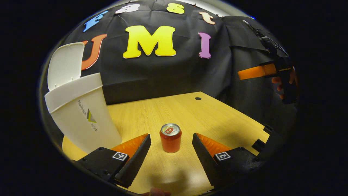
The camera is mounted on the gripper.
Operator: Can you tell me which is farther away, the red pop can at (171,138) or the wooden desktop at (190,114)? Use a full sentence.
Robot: Of the red pop can at (171,138) and the wooden desktop at (190,114), the one with the larger depth is the wooden desktop.
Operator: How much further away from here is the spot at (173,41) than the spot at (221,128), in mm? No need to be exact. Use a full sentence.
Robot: The spot at (173,41) sits deeper in the scene than the spot at (221,128), by 137mm.
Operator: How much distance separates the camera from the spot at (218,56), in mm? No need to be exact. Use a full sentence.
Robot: Judging by eye, the spot at (218,56) is 638mm from the camera.
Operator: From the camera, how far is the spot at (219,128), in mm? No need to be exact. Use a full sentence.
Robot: The estimated depth of the spot at (219,128) from the camera is 337mm.
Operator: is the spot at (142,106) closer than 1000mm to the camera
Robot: yep
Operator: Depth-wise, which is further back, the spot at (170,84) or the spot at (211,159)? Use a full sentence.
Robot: Seen from the camera, of the spot at (170,84) and the spot at (211,159) the further one is the spot at (170,84).
